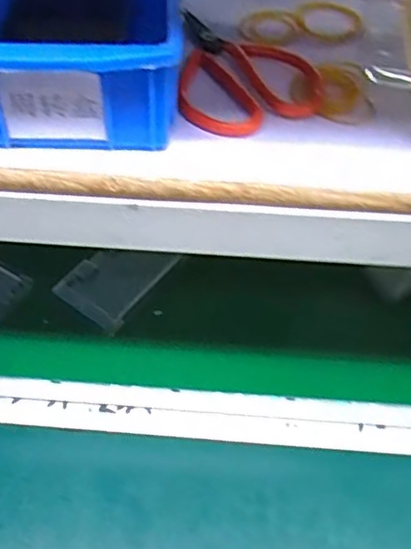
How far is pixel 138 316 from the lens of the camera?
1.828 feet

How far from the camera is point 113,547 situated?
0.42 metres

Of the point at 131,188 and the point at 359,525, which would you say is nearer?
the point at 131,188

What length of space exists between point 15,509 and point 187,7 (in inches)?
15.09

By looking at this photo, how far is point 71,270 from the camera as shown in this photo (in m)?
0.57

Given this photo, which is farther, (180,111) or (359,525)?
(359,525)

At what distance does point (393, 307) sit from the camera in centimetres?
56.3

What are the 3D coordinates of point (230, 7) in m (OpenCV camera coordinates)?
(0.017, -0.189, 0.454)

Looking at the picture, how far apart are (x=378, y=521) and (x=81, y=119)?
345 mm

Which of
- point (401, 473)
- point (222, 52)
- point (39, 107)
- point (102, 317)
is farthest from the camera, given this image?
point (102, 317)

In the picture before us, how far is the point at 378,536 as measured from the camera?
0.43 meters

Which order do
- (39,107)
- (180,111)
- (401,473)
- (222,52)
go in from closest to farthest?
(39,107)
(180,111)
(222,52)
(401,473)

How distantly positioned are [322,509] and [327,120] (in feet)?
0.91

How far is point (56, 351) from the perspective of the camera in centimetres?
54.3

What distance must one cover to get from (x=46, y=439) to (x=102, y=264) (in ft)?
0.59

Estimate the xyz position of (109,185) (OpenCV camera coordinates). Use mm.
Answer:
(-53, -48, 336)

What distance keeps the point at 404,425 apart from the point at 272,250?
0.751 ft

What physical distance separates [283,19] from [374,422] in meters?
0.32

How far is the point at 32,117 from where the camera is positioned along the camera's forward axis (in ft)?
1.08

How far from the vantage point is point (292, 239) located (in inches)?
14.29

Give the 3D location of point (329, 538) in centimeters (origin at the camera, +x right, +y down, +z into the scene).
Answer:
(9.0, 19.2, 43.2)

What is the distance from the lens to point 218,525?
17.04 inches

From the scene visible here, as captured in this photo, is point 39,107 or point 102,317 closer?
point 39,107
